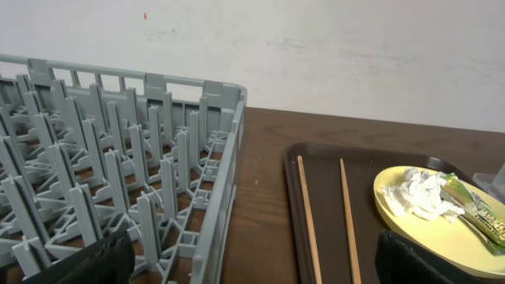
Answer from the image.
Question: Determine whether the gripper fingers lie to the left or right of the yellow plate near (448, 239) in image coordinates.
Answer: Left.

Question: Judging by the photo, is the black tray near (364, 161) left of the gripper fingertips or right of them?
Answer: Right.

Question: Straight-line from the fingertips, is the white tissue at most 0.1 metres away? Yes or no?
Answer: No.

Question: If the robot picked up the black tray near (364, 161), which way would it have to carry it in the image to reach the yellow plate near (448, 239), down or up?
Answer: Down.

Question: Can you tell me whether moving the gripper 0.2 metres forward would leave its fingertips short of the black tray near (364, 161)? Yes or no?
Answer: Yes.

